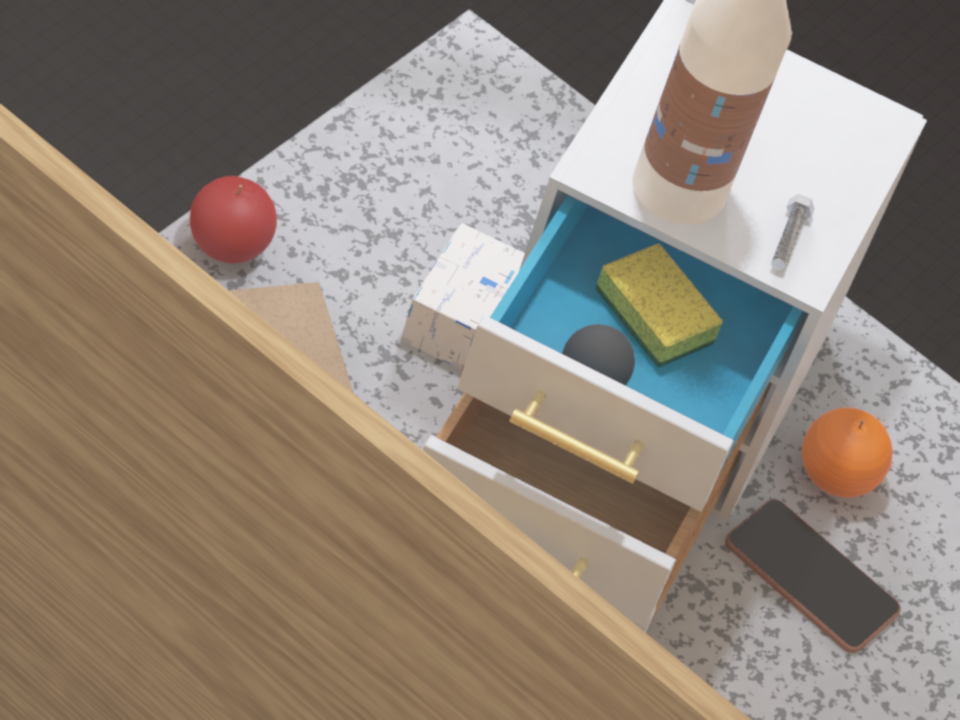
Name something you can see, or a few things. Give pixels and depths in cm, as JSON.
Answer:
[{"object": "box", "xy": [460, 294], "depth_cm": 267.0}, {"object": "bolt", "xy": [788, 238], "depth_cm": 245.0}]

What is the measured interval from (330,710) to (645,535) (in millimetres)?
420

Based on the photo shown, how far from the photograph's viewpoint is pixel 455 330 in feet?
8.732

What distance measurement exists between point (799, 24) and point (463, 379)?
203.9cm

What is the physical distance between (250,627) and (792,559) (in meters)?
0.622

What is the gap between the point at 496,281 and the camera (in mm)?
2687

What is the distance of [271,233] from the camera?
269.0 centimetres

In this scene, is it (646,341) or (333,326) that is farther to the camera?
(333,326)

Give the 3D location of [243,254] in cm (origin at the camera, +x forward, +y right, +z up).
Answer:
(268.2, -20.0, 8.9)

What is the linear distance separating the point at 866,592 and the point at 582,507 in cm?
28.1

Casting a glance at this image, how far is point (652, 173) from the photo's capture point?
243.6 cm

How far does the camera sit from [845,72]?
431.1 cm

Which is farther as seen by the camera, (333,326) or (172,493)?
(333,326)

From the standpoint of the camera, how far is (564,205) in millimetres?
2480

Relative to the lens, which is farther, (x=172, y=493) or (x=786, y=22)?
(x=786, y=22)

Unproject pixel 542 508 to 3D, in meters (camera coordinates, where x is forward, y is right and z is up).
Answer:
(2.397, 0.047, -0.112)

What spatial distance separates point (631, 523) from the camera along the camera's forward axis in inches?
98.41

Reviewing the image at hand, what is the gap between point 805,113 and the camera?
8.394 feet
